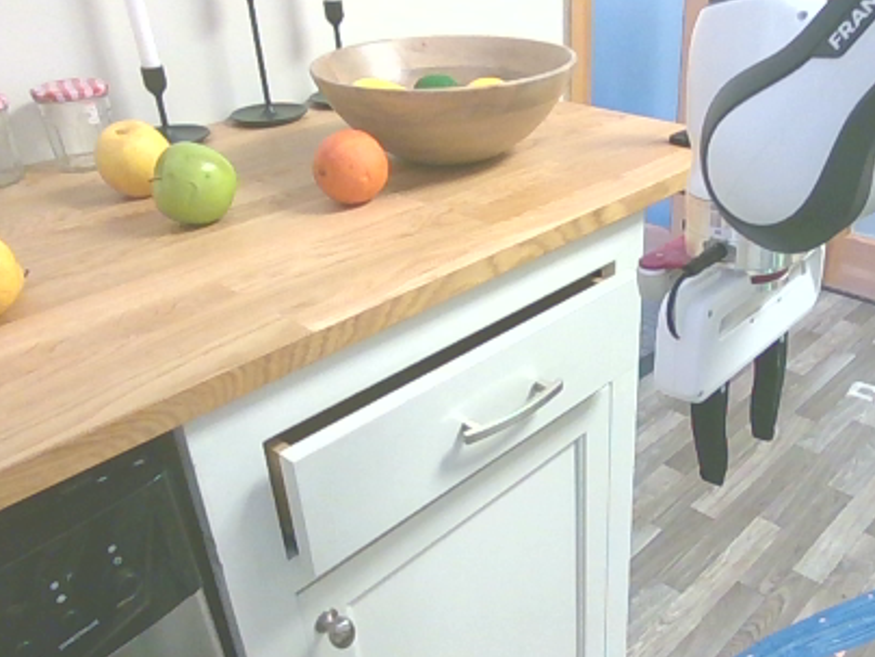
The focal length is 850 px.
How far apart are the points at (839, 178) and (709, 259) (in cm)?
15.6
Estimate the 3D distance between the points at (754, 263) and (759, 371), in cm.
13.9
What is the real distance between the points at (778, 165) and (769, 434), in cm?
32.8
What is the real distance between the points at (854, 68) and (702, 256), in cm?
18.8
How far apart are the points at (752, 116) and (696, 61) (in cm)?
13.3
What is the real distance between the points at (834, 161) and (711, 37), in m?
0.16
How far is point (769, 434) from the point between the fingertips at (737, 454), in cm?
3.5
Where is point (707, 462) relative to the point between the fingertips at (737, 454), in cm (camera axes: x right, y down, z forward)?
-3.0, 0.3, -3.0
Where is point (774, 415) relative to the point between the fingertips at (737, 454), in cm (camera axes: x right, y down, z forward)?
3.2, -3.1, 1.0
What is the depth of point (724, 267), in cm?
58.0
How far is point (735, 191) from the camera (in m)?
0.45
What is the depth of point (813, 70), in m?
0.41
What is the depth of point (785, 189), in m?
0.43
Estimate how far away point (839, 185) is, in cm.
41.8
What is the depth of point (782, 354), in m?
0.68
